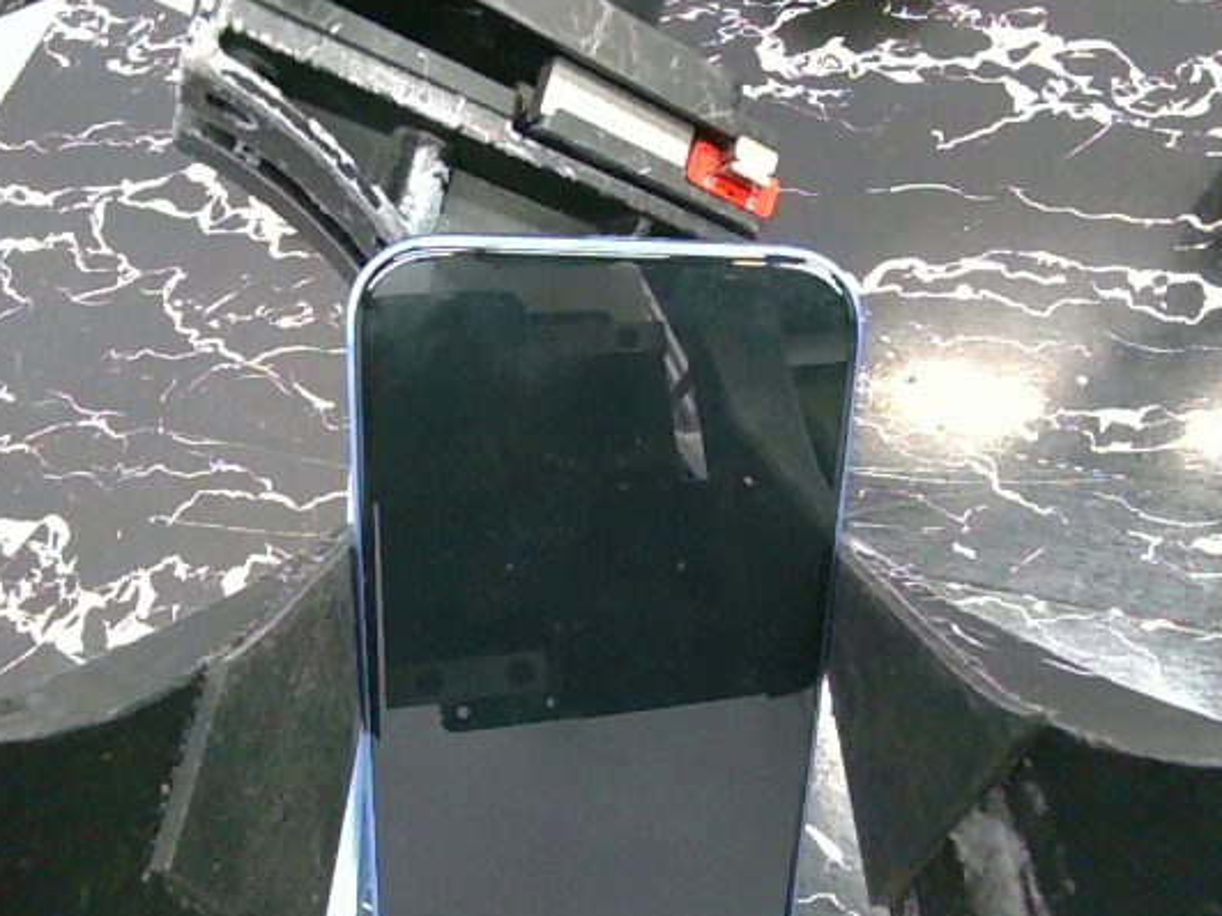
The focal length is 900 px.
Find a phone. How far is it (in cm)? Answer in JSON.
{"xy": [601, 424], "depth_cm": 12.6}
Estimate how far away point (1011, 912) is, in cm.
8.0
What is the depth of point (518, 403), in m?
0.123
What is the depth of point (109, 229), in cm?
50.6
